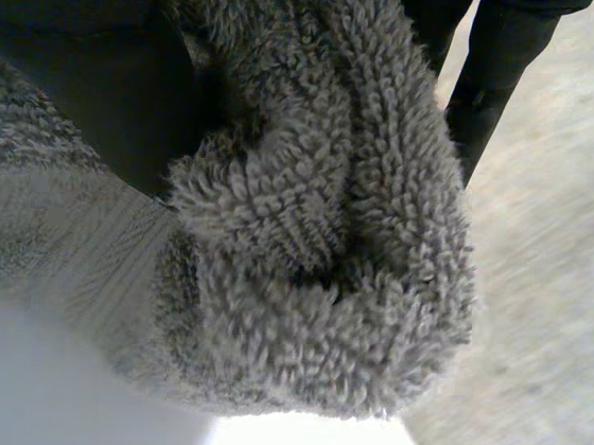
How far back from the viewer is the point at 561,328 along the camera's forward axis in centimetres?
52.0

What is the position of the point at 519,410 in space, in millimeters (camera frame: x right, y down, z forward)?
(275, 233, 510)

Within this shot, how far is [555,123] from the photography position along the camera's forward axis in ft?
1.992

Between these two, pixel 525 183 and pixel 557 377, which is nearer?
pixel 557 377

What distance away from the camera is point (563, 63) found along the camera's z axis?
2.074 ft

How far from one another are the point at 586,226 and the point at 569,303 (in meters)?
0.107

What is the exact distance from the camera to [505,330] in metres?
0.547

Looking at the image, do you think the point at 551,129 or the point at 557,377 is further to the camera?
the point at 551,129

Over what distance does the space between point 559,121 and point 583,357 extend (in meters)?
0.332

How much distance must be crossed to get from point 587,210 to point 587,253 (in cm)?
6.0

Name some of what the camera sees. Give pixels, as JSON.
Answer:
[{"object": "towel", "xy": [324, 236]}]

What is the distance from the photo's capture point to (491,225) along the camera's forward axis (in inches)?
23.60

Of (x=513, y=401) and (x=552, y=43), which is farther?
(x=552, y=43)

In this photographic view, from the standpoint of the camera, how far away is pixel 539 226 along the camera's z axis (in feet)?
1.874

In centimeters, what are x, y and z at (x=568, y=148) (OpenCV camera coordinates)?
(38.6, -10.5, 58.8)

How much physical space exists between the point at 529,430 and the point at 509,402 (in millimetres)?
36

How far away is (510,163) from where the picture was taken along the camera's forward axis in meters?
0.616

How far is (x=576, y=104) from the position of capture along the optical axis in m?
0.604
